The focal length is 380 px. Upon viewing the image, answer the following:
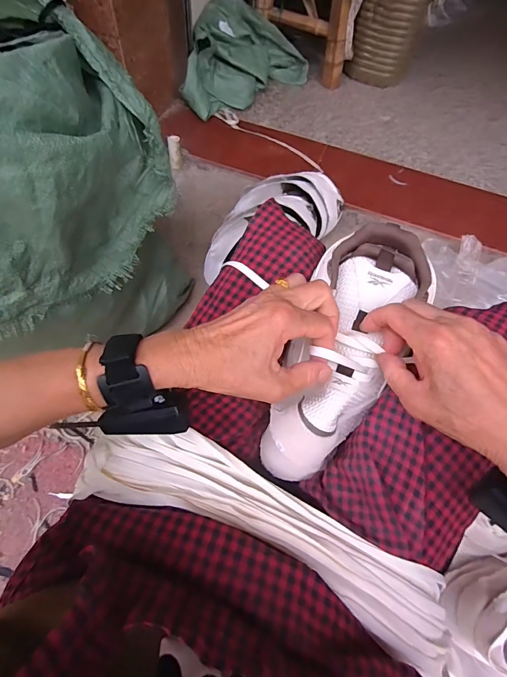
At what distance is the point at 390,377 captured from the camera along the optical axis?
0.32 m

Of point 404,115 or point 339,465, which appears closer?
point 339,465

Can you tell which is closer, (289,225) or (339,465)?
(339,465)

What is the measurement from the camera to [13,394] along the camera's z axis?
0.856 feet

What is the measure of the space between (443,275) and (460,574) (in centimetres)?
57.8

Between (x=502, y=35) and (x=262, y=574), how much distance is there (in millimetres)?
2014

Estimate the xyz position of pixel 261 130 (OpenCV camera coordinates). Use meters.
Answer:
(0.021, -0.593, 1.064)

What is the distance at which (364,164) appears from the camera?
3.362 ft

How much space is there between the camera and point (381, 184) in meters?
0.98

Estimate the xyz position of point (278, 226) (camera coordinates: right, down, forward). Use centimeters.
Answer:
(2.7, -12.3, 41.4)

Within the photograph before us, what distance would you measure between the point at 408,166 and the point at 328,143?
8.98 inches

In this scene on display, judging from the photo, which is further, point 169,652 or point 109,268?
point 109,268

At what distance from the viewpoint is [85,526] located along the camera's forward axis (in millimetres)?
294

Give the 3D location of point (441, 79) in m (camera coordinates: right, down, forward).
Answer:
(0.604, -0.834, 1.204)

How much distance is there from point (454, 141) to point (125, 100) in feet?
3.13

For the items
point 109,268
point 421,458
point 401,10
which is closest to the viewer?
point 421,458

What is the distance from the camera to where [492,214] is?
3.052 feet

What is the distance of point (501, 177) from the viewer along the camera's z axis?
3.310 feet

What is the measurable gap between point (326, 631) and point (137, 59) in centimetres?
112.5

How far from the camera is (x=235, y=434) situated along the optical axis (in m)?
0.39

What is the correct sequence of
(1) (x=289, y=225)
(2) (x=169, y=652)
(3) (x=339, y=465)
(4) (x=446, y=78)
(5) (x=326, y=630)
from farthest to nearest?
(4) (x=446, y=78) → (1) (x=289, y=225) → (3) (x=339, y=465) → (5) (x=326, y=630) → (2) (x=169, y=652)

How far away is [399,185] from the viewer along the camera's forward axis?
0.98m

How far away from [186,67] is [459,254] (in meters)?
0.87
